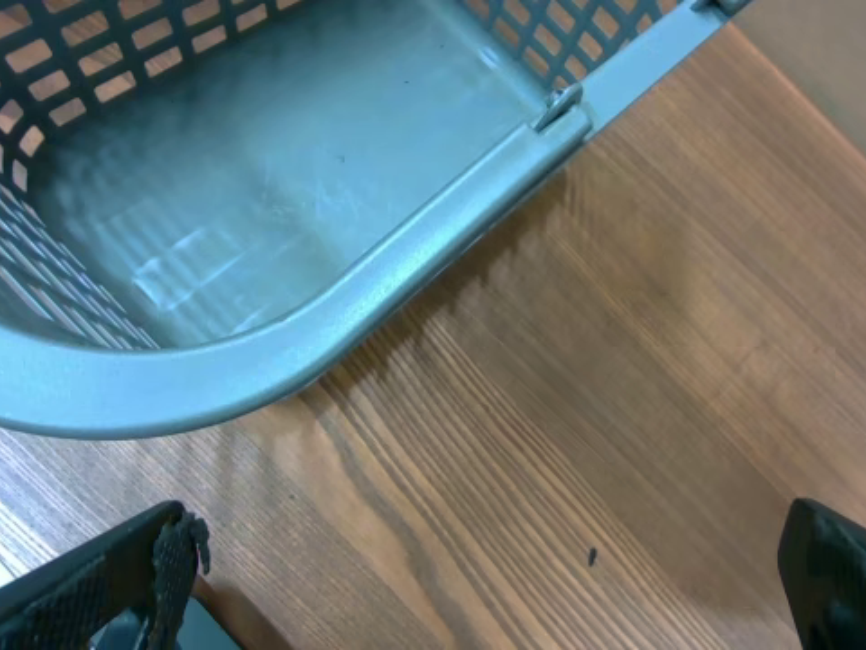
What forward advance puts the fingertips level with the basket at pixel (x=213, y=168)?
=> 34.7 cm
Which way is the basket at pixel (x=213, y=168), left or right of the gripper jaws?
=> left
